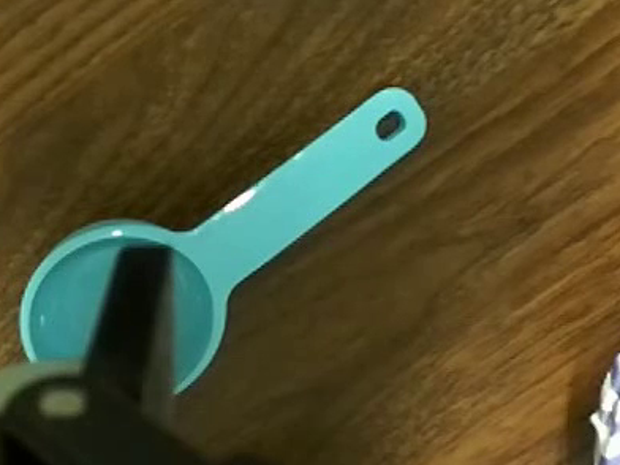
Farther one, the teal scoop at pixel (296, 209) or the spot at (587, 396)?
The spot at (587, 396).
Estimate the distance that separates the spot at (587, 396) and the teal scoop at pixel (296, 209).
~0.135 meters.
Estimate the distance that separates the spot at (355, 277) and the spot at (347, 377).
~0.039 meters.
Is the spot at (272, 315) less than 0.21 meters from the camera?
No.
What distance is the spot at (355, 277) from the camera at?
~0.399 meters.
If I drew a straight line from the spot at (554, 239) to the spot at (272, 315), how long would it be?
~0.099 meters.
